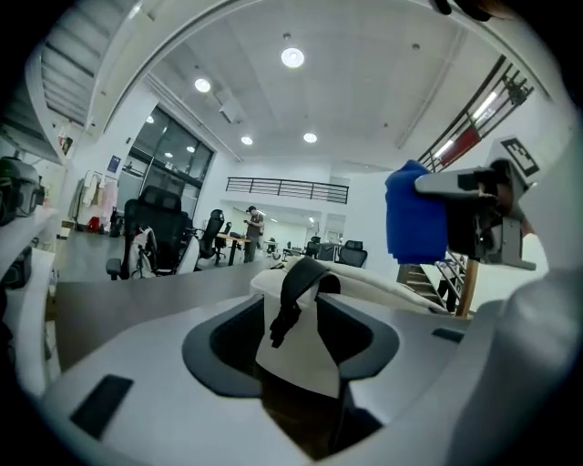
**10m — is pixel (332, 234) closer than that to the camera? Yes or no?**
yes

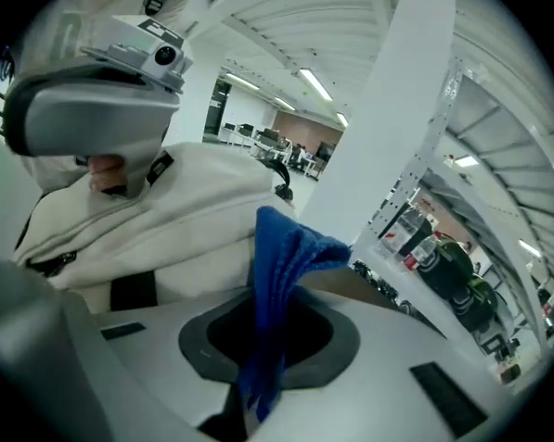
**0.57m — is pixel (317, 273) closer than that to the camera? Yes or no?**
yes

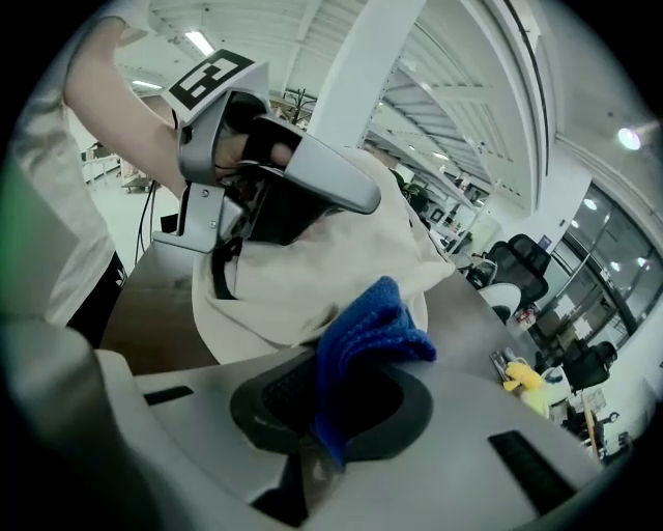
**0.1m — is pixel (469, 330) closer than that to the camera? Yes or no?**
no

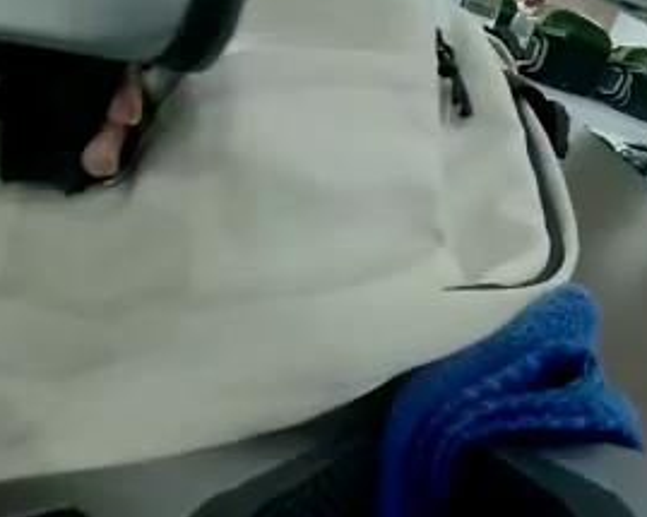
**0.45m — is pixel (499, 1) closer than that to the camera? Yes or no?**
no

